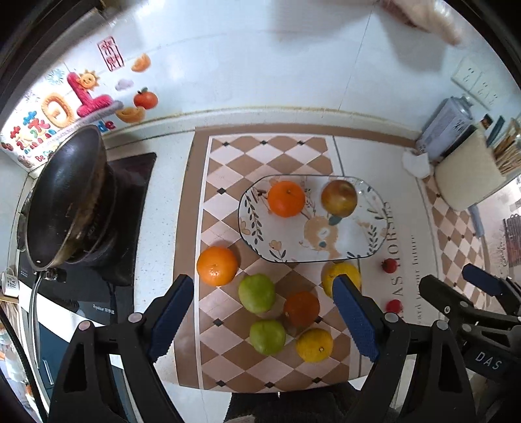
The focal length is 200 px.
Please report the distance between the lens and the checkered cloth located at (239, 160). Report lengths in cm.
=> 40.0
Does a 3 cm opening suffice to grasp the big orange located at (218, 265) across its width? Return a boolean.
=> false
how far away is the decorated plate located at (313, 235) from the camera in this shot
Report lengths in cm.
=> 33.9
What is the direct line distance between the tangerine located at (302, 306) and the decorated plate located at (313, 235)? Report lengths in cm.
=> 12.6
